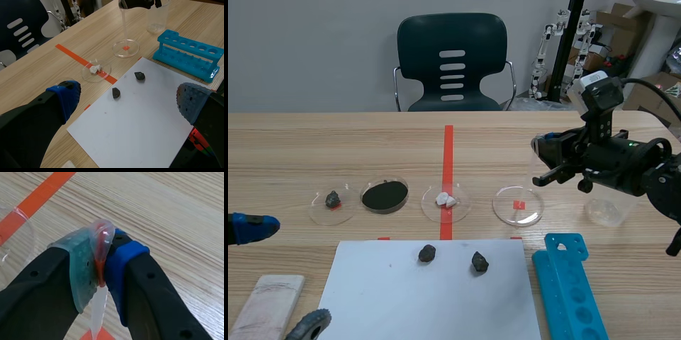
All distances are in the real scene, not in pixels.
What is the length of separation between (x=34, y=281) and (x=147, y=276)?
34mm

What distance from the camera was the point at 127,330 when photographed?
9.21 inches

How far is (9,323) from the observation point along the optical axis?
7.4 cm

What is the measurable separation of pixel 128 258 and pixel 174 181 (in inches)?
8.80

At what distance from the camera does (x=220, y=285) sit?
24.8 cm

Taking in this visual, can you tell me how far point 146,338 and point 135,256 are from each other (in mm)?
30

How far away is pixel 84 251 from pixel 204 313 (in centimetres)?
16.2

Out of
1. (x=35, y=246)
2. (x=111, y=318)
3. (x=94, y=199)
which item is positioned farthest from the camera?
(x=94, y=199)

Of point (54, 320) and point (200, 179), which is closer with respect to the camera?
point (54, 320)

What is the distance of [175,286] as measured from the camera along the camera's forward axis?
0.817 feet

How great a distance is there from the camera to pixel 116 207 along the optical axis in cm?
28.8

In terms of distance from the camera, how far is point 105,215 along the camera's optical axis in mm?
284

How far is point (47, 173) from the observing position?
31.1 cm

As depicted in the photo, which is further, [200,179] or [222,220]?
[200,179]

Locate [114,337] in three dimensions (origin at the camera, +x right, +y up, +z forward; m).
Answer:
(0.003, -0.063, 0.232)

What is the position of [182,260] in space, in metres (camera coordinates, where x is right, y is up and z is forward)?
(0.063, -0.004, 0.260)

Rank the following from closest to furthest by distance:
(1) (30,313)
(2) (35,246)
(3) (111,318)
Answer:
(1) (30,313), (3) (111,318), (2) (35,246)

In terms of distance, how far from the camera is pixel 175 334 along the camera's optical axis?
67 mm

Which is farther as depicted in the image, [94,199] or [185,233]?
[94,199]

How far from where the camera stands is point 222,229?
10.73 inches

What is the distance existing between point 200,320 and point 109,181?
163 mm

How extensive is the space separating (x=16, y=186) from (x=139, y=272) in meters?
0.251

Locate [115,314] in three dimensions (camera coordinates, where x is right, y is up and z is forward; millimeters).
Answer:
(3, -47, 240)
